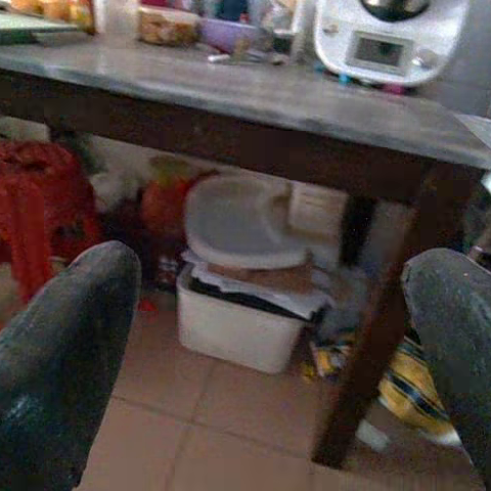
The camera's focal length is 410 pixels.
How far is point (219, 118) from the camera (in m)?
0.532
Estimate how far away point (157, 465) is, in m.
0.800
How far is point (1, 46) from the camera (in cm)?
59.2
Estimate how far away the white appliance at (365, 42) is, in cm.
76.5
